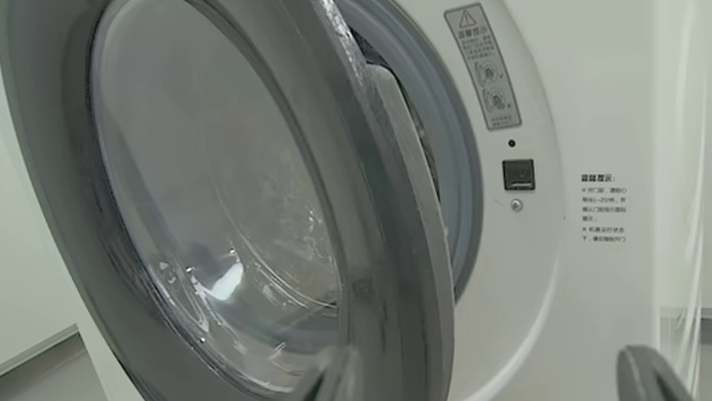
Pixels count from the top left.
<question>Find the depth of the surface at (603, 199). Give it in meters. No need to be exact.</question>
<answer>Approximately 0.41 meters.</answer>
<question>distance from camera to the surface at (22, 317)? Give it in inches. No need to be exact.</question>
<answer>Approximately 56 inches.</answer>
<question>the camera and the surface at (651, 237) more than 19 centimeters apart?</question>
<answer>Yes.</answer>
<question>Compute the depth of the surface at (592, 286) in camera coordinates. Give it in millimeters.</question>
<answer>Approximately 434 millimeters.</answer>
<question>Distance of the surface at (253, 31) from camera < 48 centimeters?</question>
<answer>Yes.</answer>
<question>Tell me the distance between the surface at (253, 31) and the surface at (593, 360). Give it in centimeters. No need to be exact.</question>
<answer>Approximately 32 centimeters.</answer>
